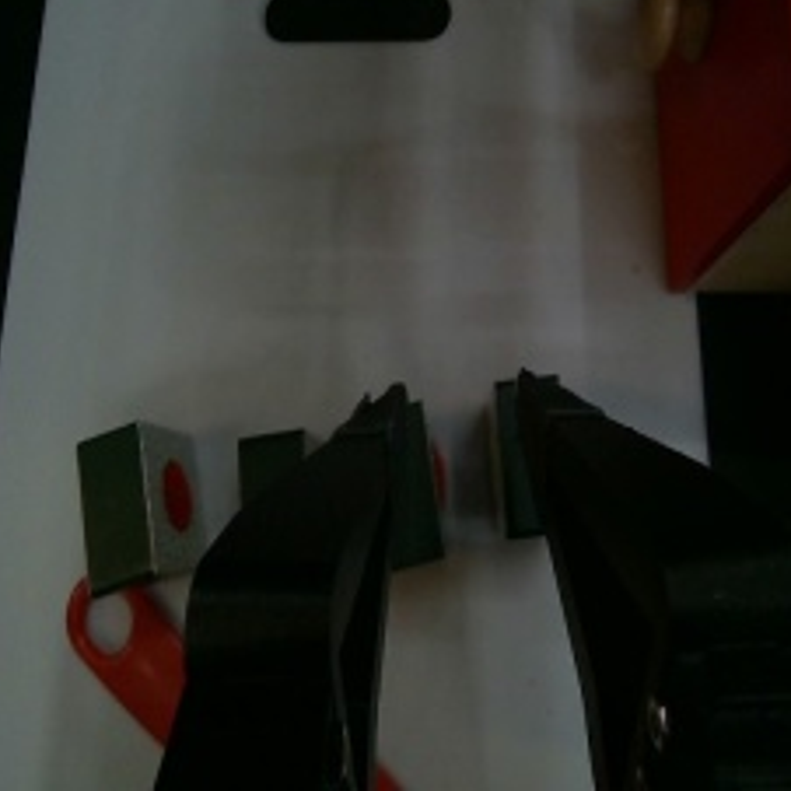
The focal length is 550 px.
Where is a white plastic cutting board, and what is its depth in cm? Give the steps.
Location: (302, 246)
Endpoints: (1, 360), (698, 360)
Apparent size = 698 - 1 = 697 px
True size ≈ 27.4 cm
Distance from the camera = focal length × true size / apparent size = 550 × 27.4 / 697 = 21.6 cm
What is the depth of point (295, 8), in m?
0.244
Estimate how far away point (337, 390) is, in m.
0.212
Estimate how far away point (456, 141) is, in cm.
23.2
